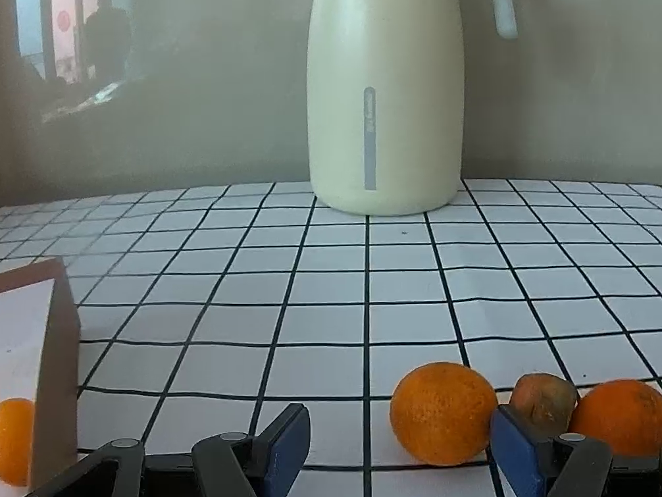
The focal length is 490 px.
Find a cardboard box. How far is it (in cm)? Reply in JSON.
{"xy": [14, 341], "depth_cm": 21.6}
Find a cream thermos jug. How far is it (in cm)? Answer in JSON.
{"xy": [384, 68], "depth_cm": 33.5}
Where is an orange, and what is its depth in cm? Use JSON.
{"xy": [442, 407], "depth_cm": 16.0}
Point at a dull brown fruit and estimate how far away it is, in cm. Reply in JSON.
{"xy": [545, 398], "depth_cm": 16.8}
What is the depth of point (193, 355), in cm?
23.2
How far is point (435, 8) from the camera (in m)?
0.328
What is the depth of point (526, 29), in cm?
44.3
